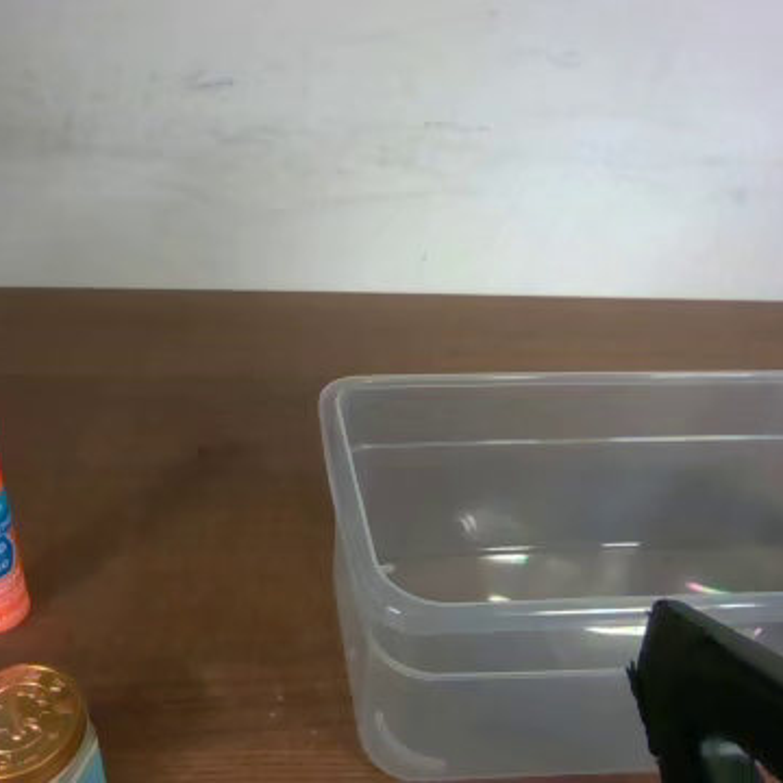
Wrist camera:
Input: Would rotating the camera to the left push the gold-capped jar at pixel column 25, row 738 further from the centre of view?
Output: no
Input: To get rid of the gold-capped jar at pixel column 25, row 738 with a single half-width crop, which side should I cut away, right or left?
Output: left
Input: Was the camera aimed too far left to have the container at pixel column 555, row 499 centred?
Output: yes
Input: To slide the container at pixel column 555, row 499 away from the centre of the photo, which side of it should you push on, right or left?
Output: left
